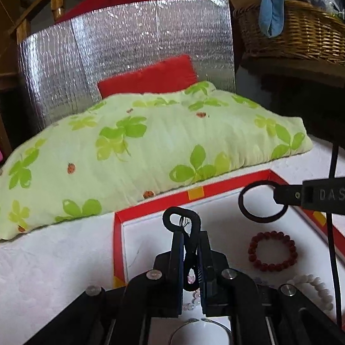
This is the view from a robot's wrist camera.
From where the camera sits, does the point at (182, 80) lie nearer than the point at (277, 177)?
Nope.
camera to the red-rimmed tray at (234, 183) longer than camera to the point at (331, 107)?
Nope.
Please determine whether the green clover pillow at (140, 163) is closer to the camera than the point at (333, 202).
Nope.
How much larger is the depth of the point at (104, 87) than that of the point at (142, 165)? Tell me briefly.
Close to 42.3 centimetres.
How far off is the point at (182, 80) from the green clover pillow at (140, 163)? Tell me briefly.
approx 58.1 centimetres
